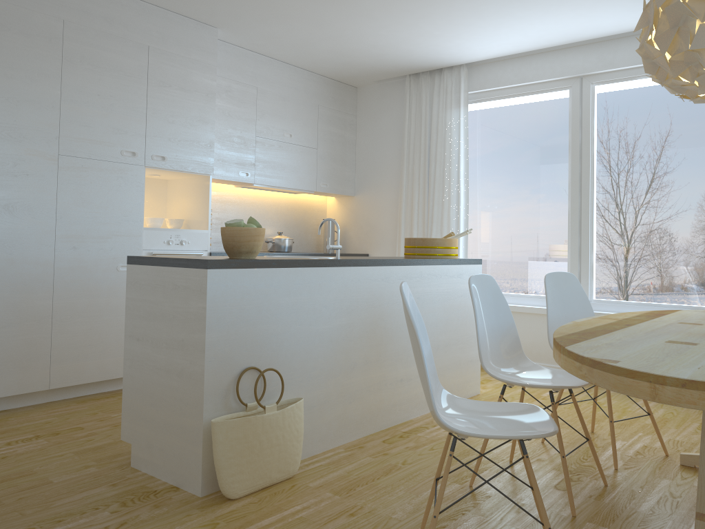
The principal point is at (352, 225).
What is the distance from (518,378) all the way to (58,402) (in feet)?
9.35

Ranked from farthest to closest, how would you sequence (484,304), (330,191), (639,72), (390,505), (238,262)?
(330,191), (639,72), (484,304), (238,262), (390,505)

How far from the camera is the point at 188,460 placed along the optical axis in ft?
8.18

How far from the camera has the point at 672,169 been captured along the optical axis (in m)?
4.60

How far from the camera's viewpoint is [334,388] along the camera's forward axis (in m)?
3.07

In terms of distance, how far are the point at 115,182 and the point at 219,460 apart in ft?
7.73

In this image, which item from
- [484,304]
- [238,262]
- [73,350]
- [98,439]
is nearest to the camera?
[238,262]

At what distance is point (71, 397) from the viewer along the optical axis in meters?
3.94

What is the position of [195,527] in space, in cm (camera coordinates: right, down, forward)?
(-56, 108, 218)

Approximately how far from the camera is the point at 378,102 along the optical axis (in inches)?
247

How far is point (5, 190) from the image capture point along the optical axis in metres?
3.56

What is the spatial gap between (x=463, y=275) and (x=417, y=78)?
100 inches

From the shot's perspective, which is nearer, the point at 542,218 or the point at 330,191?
the point at 542,218

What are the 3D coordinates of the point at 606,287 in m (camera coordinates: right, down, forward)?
(2.03, 0.49, 4.87)

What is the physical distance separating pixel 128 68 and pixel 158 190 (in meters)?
1.15

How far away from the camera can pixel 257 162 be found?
5353mm

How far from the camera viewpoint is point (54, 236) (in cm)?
377

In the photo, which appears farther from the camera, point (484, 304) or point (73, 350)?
point (73, 350)

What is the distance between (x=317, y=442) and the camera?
2975mm

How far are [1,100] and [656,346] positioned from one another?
3.58 metres

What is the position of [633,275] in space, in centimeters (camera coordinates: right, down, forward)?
(219, 38, 474)

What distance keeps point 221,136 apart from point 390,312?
94.2 inches

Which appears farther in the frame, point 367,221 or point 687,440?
point 367,221
